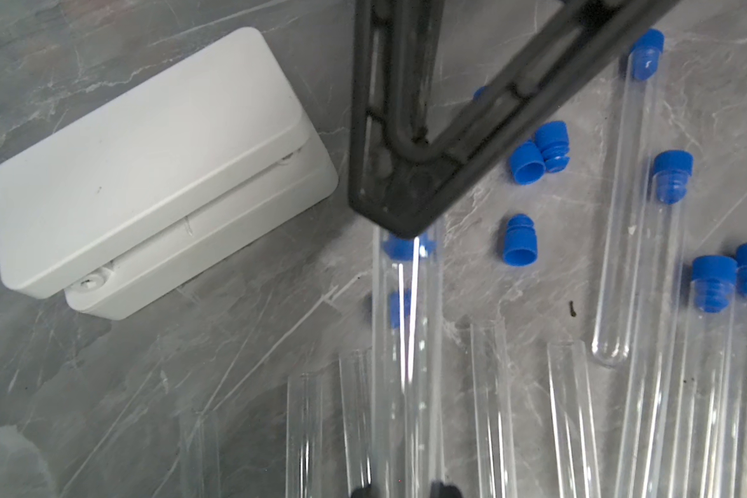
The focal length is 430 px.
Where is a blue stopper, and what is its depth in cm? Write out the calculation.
Position in the image: (520, 252)
Opposite edges: (520, 214), (520, 266)
Size in pixels = 266 - 214 = 52 px
Actual size ~ 2.3 cm
Distance from the camera = focal length * actual size / size in pixels = 430 * 2.3 / 52 = 19.0 cm
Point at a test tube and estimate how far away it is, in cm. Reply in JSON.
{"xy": [643, 424], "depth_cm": 17.6}
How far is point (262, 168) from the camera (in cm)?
18.9
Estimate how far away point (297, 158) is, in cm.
20.5
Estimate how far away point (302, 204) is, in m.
0.222
